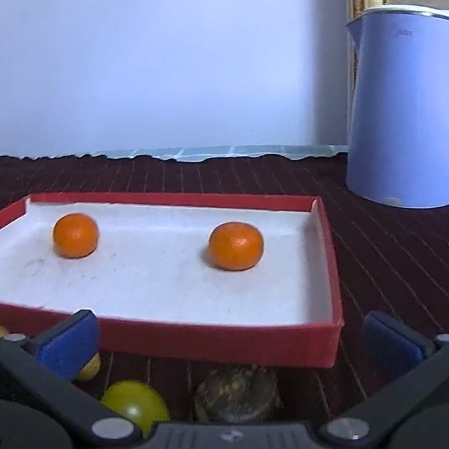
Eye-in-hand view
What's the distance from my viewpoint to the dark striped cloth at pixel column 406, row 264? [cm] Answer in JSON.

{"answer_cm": 31.4}

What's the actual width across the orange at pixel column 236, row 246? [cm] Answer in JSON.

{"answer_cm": 4.3}

